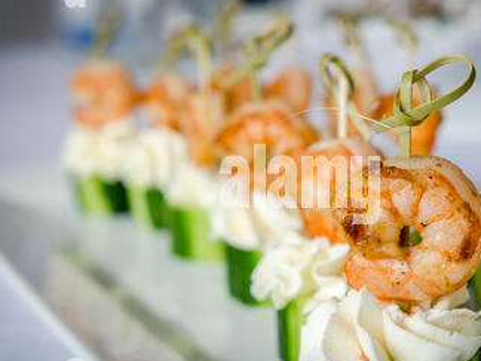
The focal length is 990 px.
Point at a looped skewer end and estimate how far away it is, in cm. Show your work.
Pixel: (428, 103)
Endpoints: (377, 132), (466, 57)
Size in pixels = sqrt((466 - 377)^2 + (132 - 57)^2) = 116 px
Real size ≈ 2.4 cm
Depth = focal length * real size / size in pixels = 990 * 2.4 / 116 = 20.5 cm
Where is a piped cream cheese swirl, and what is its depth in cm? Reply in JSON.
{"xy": [389, 340], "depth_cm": 22.0}
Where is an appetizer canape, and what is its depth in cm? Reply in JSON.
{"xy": [404, 275], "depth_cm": 21.8}
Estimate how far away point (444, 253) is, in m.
0.212
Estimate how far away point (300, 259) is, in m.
0.270
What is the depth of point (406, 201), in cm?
21.0
